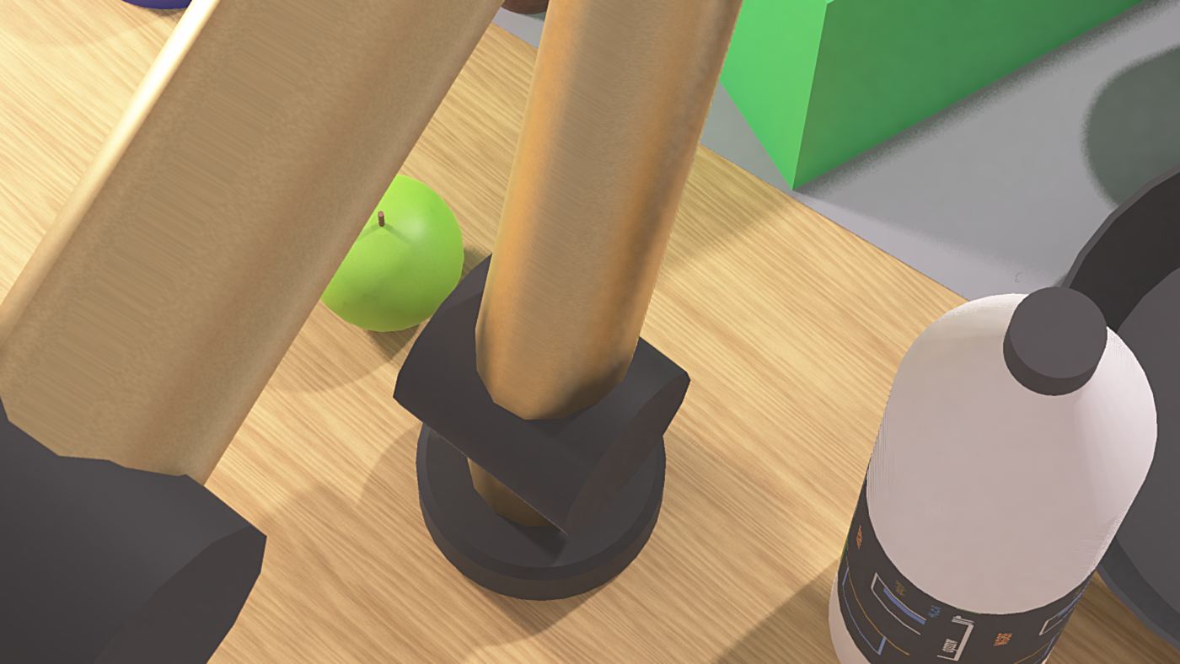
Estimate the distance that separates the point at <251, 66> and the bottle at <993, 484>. 44 cm.
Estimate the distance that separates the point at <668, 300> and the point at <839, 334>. 7 cm.
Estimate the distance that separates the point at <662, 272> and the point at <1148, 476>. 21 cm.
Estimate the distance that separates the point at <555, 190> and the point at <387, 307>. 26 cm.
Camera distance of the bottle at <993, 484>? 106 cm.
